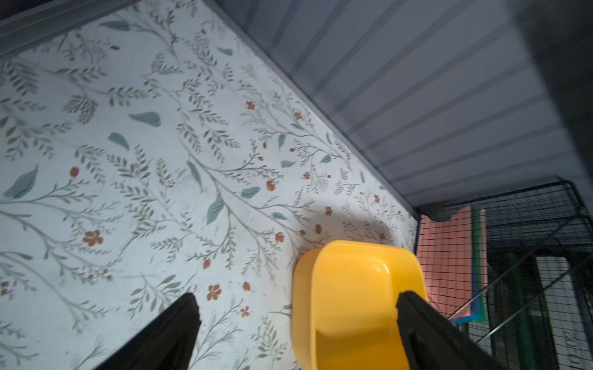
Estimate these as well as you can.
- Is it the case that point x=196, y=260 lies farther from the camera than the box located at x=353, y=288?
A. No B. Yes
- A.
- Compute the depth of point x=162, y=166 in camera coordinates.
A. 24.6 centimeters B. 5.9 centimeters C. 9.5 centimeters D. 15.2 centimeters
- A.
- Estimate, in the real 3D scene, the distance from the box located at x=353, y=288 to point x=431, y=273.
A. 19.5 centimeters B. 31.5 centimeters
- A.
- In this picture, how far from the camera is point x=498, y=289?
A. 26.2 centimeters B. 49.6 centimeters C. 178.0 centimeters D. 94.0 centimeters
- B.
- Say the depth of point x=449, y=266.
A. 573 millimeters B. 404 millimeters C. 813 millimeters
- B.
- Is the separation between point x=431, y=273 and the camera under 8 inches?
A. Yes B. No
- B.
